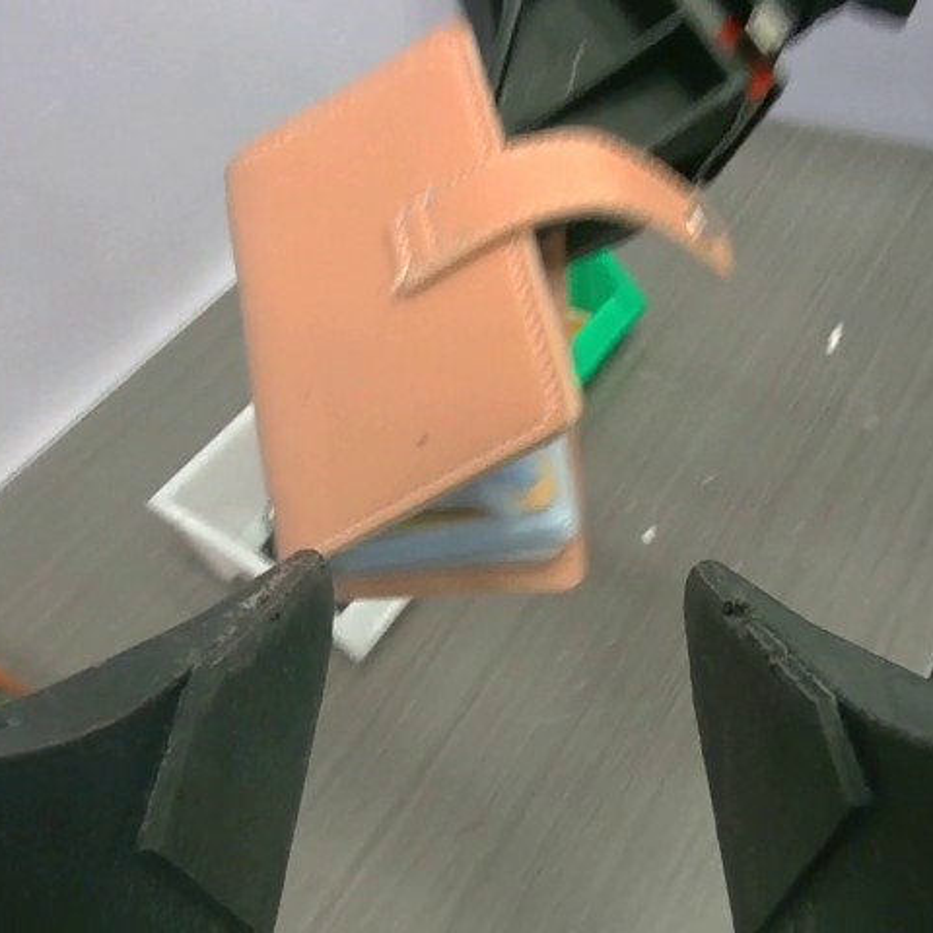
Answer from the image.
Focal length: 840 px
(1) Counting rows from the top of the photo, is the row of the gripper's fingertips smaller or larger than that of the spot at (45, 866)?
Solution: The row number is smaller for the gripper's fingertips.
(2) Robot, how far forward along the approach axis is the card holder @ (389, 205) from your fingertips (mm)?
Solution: Something like 71 millimeters.
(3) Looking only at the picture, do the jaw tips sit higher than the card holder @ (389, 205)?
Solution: No.
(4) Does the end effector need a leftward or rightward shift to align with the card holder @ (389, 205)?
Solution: Pretty sure it's left.
